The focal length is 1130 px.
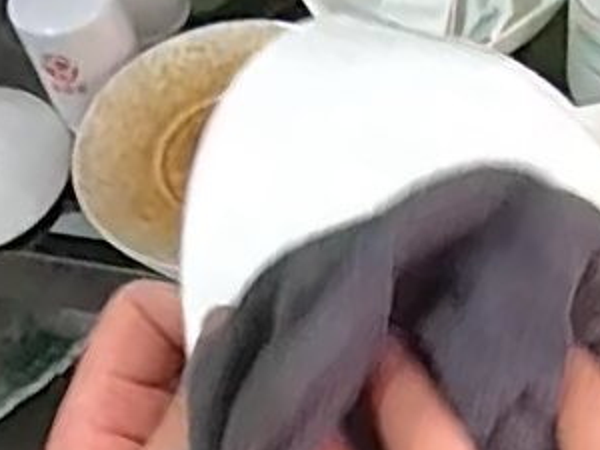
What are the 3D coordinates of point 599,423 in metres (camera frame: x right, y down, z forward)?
(0.069, 0.045, 0.252)

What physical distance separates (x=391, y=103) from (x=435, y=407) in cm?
11.5

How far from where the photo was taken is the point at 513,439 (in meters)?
0.25

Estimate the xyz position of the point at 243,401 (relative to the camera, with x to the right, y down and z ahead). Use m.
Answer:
(-0.012, 0.038, 0.246)

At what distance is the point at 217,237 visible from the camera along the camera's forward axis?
11.75 inches

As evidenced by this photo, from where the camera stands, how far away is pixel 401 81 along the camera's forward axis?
34.1 cm

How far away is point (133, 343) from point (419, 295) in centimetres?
7.5

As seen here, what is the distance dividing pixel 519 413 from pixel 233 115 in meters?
0.11

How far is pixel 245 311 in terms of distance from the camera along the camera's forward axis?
0.26 m

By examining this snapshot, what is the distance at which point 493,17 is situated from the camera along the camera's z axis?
0.54 meters

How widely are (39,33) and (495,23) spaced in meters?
0.21

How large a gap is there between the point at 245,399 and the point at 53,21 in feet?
1.14

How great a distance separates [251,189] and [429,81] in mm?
71

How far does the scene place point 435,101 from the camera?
34.4 centimetres

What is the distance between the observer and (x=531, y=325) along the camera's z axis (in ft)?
0.81

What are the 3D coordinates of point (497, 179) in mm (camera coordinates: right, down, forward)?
(43, -10, 248)

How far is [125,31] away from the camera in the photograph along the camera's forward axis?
560 mm

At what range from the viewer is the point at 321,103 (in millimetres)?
327
